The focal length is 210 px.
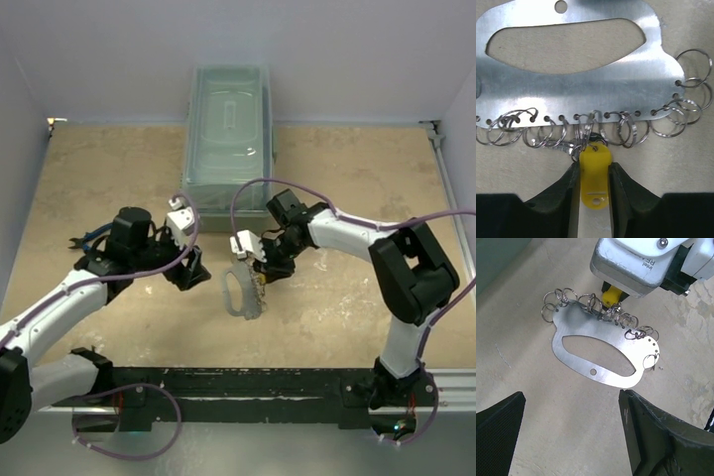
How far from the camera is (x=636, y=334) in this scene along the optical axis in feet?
0.956

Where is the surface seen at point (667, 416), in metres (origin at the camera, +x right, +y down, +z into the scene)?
(0.034, 0.028, 0.100)

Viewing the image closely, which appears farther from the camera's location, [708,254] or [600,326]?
[600,326]

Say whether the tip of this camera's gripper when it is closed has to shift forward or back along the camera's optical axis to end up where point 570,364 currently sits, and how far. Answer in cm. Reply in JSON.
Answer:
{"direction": "forward", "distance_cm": 11.4}

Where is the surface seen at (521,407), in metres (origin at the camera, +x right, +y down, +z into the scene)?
(-0.048, 0.033, 0.137)

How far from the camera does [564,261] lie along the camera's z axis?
0.930ft

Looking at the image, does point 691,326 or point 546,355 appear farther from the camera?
point 691,326

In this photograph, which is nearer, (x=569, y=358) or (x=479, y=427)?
(x=479, y=427)

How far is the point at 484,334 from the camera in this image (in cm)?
24.0

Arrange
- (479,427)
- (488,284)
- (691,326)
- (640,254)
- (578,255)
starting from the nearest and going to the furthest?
(479,427)
(640,254)
(488,284)
(578,255)
(691,326)

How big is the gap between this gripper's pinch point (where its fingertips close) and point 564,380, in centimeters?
11.1

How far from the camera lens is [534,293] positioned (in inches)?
10.41

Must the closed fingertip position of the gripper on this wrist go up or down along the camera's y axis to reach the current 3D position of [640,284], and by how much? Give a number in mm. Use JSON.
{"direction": "up", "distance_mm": 67}

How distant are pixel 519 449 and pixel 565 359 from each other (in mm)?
114

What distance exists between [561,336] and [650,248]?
17.1cm

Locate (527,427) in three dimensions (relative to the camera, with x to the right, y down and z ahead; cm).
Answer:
(-7.6, 8.0, 23.6)

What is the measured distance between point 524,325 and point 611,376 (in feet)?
0.407

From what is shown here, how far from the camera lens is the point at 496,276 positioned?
10.05 inches

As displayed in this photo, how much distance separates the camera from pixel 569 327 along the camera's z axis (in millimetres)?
268

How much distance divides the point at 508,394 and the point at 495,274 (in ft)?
0.464

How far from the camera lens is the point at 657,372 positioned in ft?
0.959

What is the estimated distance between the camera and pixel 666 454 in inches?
3.06

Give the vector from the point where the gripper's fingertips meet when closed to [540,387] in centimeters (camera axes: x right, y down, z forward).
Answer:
(-5.0, 1.1, 9.9)

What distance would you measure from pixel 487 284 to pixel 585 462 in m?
0.239

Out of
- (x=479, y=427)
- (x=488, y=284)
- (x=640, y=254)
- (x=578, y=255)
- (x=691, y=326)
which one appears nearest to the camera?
(x=479, y=427)

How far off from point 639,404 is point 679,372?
0.674 feet

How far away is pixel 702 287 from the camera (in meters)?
0.339
